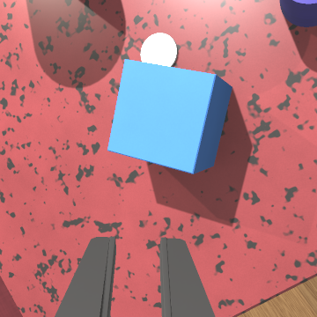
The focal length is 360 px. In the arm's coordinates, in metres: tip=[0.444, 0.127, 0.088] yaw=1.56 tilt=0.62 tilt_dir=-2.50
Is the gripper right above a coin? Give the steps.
Coin: pixel (159, 49)
Where the gripper would land if it went straight down: (210, 194)
Gap right in the picture ≈ -0.035 m
Gap up in the picture ≈ 0.087 m
Picture right, in the arm's axes = (cos(yaw), sin(yaw)) = (cos(1.56), sin(1.56)) = (0.011, 1.000)
Picture up, in the arm's axes = (-sin(yaw), cos(yaw)) = (-1.000, 0.011)
Move = gap right × picture right + gap up × picture up = -0.035 × (0.011, 1.000) + 0.087 × (-1.000, 0.011) = (-0.087, -0.034) m
New position = tip + move = (0.444, 0.127) + (-0.087, -0.034) = (0.357, 0.093) m
Distance to move = √((-0.087)² + (-0.034)²) = 0.093 m
Lined up (within 0.02 m)? 0.093 ≥ 0.02, so no
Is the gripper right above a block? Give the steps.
Block: pixel (169, 115)
Where the gripper would land if it went straight down: (210, 194)
Gap right in the picture ≈ -0.011 m
Gap up in the picture ≈ 0.045 m
Picture right, in the arm's axes = (cos(yaw), sin(yaw)) = (cos(1.56), sin(1.56)) = (0.011, 1.000)
Picture up, in the arm's axes = (-sin(yaw), cos(yaw)) = (-1.000, 0.011)
Move = gap right × picture right + gap up × picture up = -0.011 × (0.011, 1.000) + 0.045 × (-1.000, 0.011) = (-0.045, -0.011) m
New position = tip + move = (0.444, 0.127) + (-0.045, -0.011) = (0.399, 0.116) m
Distance to move = √((-0.045)² + (-0.011)²) = 0.046 m
Lined up (within 0.02 m)? 0.046 ≥ 0.02, so no
